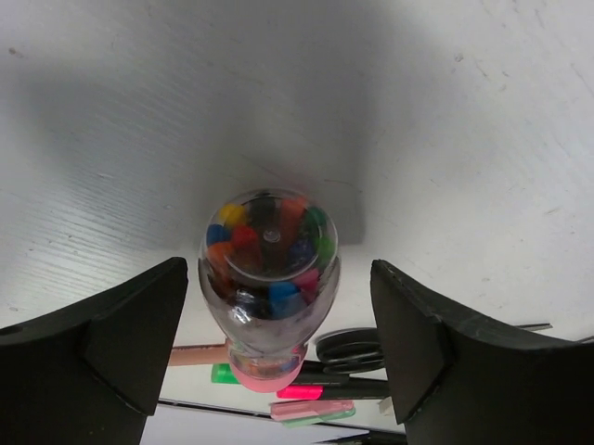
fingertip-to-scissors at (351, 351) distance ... 5.2 in
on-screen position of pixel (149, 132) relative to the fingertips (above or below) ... above
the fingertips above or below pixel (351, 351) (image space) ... above
